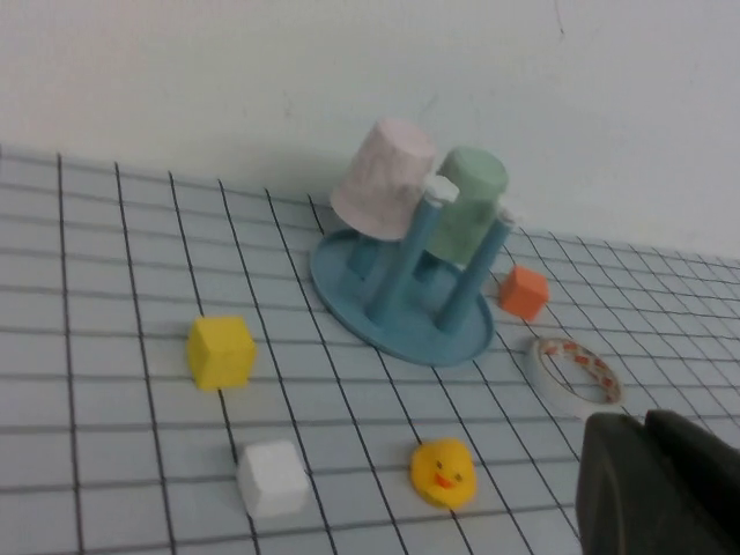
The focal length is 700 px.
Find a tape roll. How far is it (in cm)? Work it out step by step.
Position in the image: (550, 390)
Endpoints: (528, 356), (621, 403)
Apparent size = √((621 − 528)² + (403 − 356)²) = 104 px
Actual size ≈ 9.7 cm
Distance from the camera = focal length × actual size ÷ apparent size = 700 × 9.7 ÷ 104 = 65.3 cm
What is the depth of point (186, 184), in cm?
73.0
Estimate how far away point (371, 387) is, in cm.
58.6
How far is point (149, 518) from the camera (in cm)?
42.2
